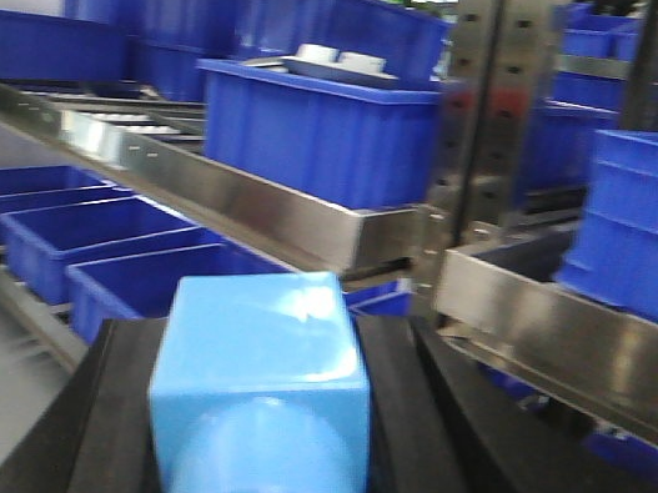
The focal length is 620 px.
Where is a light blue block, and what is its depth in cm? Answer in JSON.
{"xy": [261, 355], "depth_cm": 9.3}
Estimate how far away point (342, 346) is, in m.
0.095
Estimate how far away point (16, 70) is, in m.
1.605
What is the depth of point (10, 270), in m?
1.769
